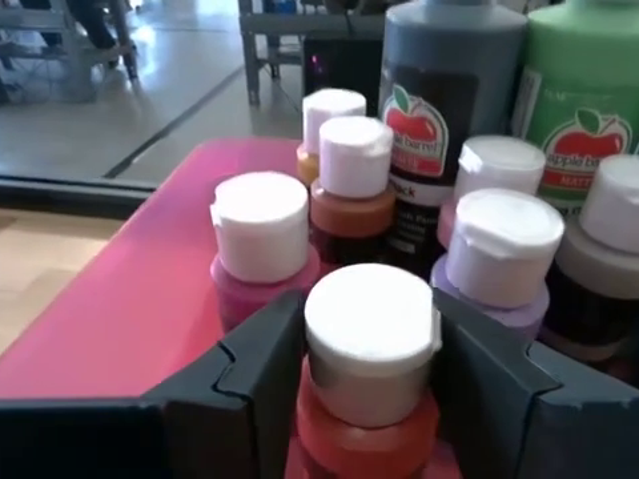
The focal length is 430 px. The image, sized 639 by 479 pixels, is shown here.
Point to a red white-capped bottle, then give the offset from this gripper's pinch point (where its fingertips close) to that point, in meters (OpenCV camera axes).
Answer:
(372, 349), offset (-0.003, 0.003, -0.029)

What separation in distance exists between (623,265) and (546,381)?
94mm

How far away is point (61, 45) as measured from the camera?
118.71 inches

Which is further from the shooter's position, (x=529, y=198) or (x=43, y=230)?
(x=43, y=230)

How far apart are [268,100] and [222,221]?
9.871 feet

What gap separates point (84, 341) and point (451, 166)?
0.15 m

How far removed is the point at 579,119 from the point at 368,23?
2574 mm

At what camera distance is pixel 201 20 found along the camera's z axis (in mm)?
4878

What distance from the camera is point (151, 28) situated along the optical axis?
15.079 feet

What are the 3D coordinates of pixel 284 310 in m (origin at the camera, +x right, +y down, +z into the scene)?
(-0.007, 0.015, 0.090)

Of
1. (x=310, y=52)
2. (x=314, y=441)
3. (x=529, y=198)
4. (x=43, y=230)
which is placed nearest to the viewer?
(x=314, y=441)

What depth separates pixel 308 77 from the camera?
97.49 inches

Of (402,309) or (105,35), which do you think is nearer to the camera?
(402,309)

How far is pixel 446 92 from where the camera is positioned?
146 mm

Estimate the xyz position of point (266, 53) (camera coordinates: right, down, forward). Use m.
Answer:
(-0.364, -1.291, 2.994)

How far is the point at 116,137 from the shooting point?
2.51 meters

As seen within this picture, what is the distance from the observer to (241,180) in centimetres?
12.5

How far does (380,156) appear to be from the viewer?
15.0cm
